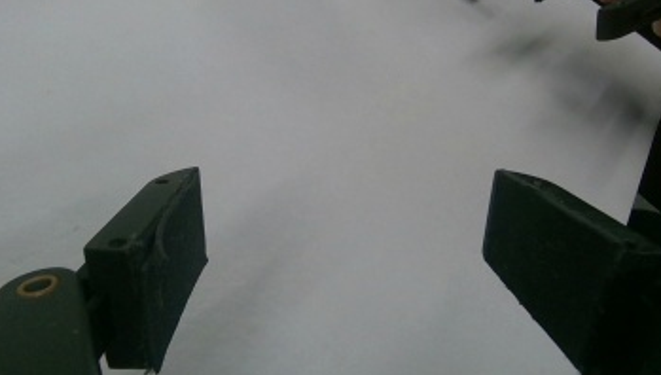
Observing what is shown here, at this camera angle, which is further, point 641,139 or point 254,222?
point 641,139

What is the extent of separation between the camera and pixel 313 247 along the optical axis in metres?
0.174

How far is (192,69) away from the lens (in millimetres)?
203

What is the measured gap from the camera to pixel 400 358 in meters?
0.162

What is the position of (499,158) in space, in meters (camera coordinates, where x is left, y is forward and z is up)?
(-0.104, 0.263, 0.018)

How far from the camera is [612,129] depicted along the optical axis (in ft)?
1.125

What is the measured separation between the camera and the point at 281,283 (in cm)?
15.9

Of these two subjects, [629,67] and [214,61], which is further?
[629,67]

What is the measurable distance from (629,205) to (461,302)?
0.597ft

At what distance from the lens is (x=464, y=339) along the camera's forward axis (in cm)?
17.8

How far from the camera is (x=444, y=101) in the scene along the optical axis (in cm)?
27.4

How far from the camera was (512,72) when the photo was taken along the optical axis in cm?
33.3

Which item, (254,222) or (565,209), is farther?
(254,222)

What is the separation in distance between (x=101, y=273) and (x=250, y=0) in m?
0.232

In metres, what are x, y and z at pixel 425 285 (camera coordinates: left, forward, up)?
(-0.042, 0.186, -0.043)

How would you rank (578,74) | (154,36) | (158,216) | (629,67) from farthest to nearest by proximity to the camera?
1. (629,67)
2. (578,74)
3. (154,36)
4. (158,216)

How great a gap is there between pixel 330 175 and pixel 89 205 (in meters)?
0.105

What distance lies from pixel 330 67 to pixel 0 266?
19.0cm

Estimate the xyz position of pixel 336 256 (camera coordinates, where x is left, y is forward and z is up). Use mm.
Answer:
(-2, 176, -29)

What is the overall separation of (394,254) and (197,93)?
0.395 ft

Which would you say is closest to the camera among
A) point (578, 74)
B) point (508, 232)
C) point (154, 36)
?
point (508, 232)

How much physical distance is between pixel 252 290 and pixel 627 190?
0.926 ft

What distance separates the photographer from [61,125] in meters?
0.158
